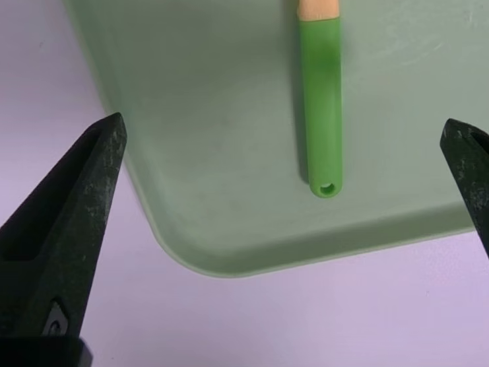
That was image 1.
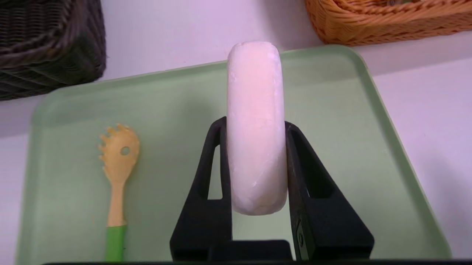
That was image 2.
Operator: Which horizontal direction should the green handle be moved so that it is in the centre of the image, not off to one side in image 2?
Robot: Right.
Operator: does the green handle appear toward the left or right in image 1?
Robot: Right.
